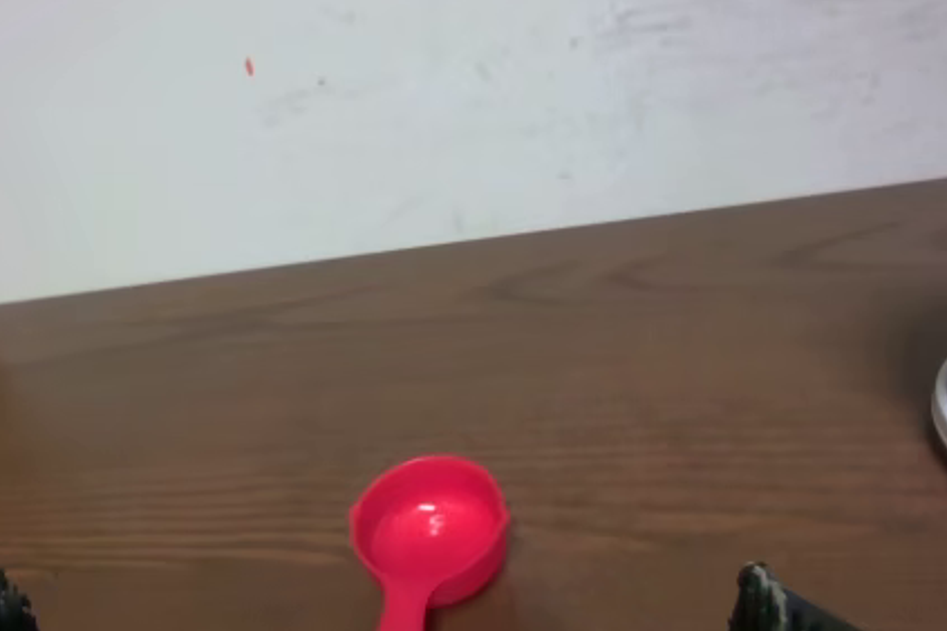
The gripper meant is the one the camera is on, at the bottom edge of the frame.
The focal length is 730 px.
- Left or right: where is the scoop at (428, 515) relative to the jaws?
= right
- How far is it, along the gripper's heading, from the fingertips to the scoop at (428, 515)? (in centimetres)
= 19.6
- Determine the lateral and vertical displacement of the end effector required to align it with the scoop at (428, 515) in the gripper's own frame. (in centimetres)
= right 1.9, down 13.2
